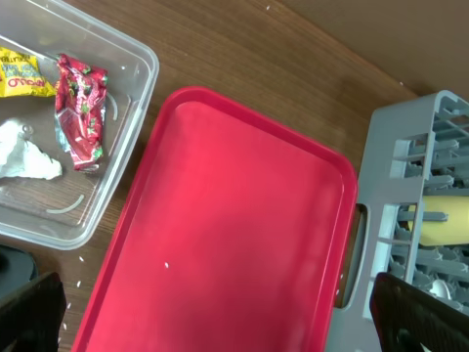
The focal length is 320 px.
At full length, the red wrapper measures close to 11 centimetres.
